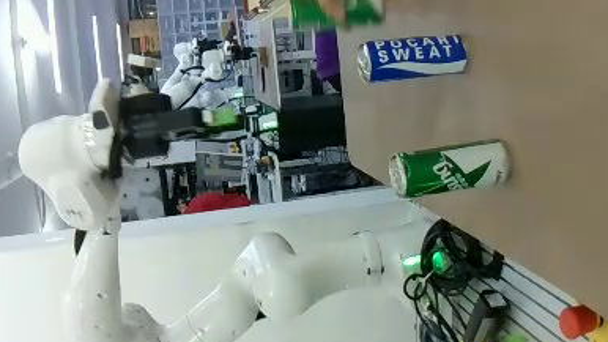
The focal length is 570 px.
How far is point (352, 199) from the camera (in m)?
2.33
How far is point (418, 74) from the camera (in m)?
0.70
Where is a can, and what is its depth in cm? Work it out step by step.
Position in the image: (478, 164)
Edges: (446, 146), (452, 190)
Size in pixels = √((452 - 446)² + (190 - 146)²) = 44 px
Actual size ≈ 4.9 cm
Depth = focal length × actual size / size in pixels = 570 × 4.9 / 44 = 63.5 cm
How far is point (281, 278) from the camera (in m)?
1.05
